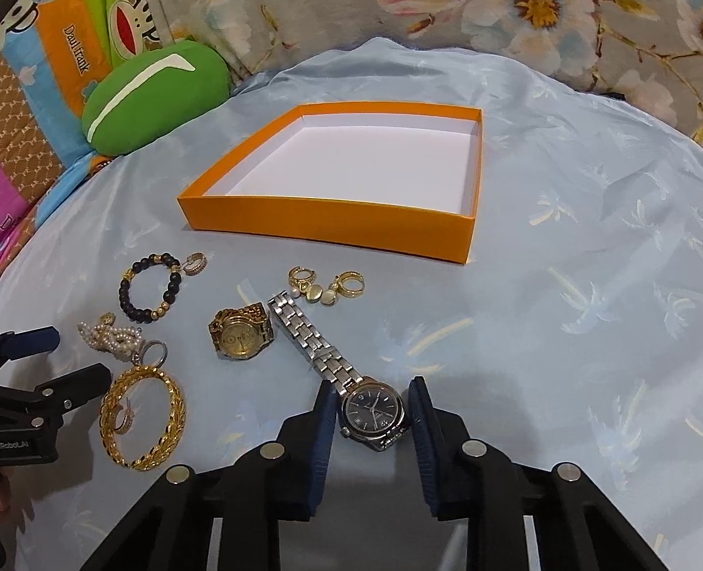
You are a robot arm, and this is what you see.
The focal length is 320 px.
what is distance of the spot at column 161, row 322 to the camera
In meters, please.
Close to 0.169 m.
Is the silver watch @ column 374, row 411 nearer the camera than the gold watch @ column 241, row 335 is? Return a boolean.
True
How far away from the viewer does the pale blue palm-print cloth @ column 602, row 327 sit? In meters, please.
It's about 0.126 m away.
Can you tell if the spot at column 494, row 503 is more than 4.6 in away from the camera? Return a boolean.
False
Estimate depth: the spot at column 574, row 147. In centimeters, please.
25.2 cm or so.
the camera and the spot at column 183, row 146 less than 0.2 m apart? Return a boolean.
False
